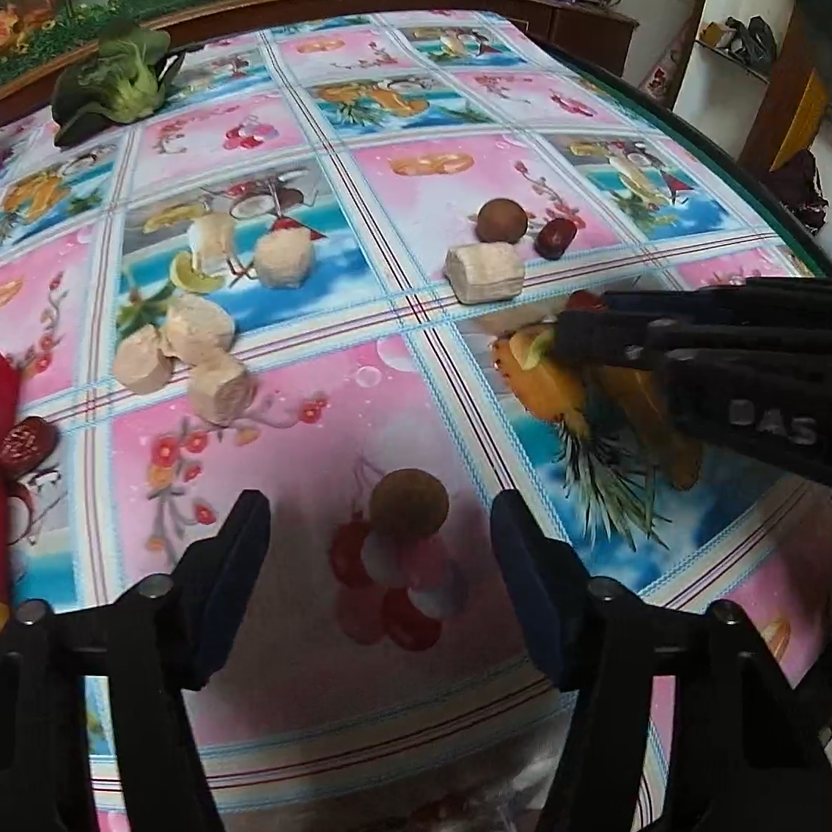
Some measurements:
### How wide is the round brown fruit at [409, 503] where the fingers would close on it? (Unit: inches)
0.9 in.

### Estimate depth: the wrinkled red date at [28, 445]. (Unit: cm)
13.5 cm.

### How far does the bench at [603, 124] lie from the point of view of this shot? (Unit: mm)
311 mm.

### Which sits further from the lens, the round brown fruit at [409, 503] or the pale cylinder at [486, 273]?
The pale cylinder.

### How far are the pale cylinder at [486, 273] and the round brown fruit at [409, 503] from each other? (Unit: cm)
9.6 cm.

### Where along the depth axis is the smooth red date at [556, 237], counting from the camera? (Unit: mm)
197 mm.

